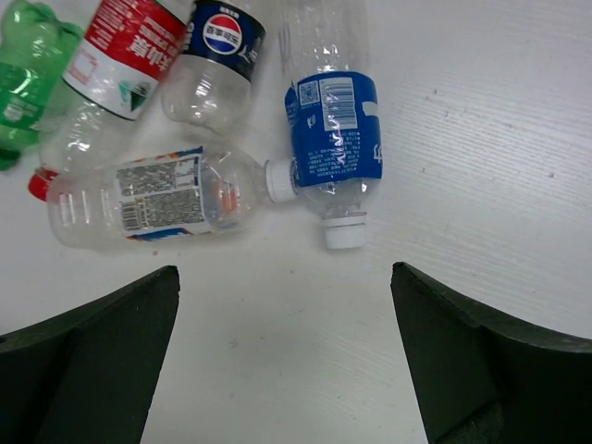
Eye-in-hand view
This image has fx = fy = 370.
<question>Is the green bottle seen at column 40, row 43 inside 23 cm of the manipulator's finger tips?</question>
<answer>No.</answer>
